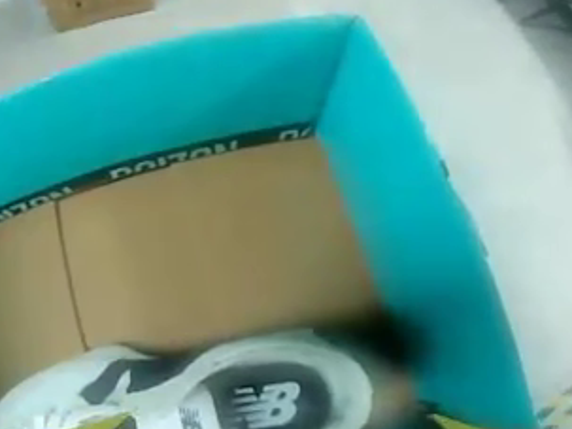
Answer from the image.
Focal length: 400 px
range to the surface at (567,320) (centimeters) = 123
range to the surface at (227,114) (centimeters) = 31
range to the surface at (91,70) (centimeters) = 21
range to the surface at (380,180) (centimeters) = 29
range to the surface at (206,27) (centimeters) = 144
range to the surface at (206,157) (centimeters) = 36
